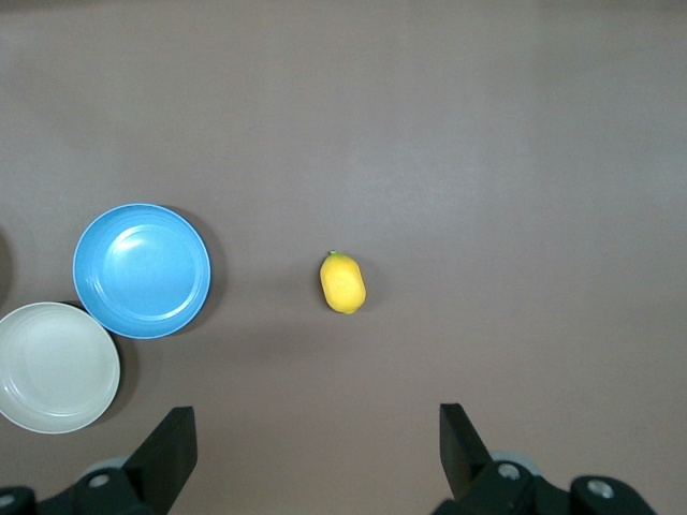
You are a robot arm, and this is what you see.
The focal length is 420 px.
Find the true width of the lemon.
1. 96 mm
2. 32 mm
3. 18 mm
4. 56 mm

4.

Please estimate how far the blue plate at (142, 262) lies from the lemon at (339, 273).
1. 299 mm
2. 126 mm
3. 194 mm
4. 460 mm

1.

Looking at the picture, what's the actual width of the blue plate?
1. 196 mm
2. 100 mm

1.

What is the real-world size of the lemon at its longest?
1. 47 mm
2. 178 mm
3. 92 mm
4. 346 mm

3.

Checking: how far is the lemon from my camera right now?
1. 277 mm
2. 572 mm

2.

